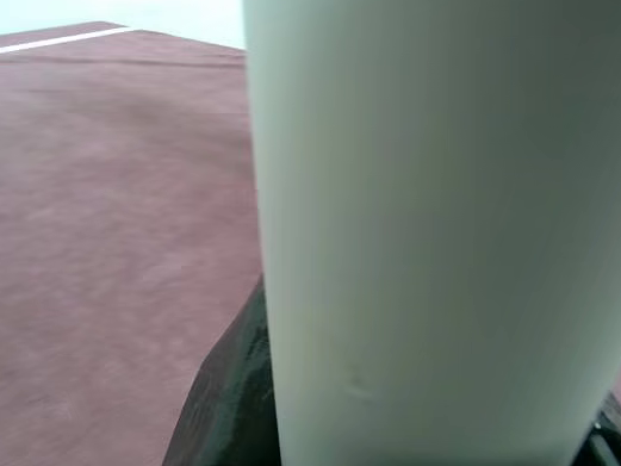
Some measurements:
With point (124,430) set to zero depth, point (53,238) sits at 0.100 m.
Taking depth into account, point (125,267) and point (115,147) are 0.171 m apart.
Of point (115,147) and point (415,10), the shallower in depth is point (415,10).
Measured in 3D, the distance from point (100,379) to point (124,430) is 0.027 m.
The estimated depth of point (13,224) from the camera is 0.278 m.
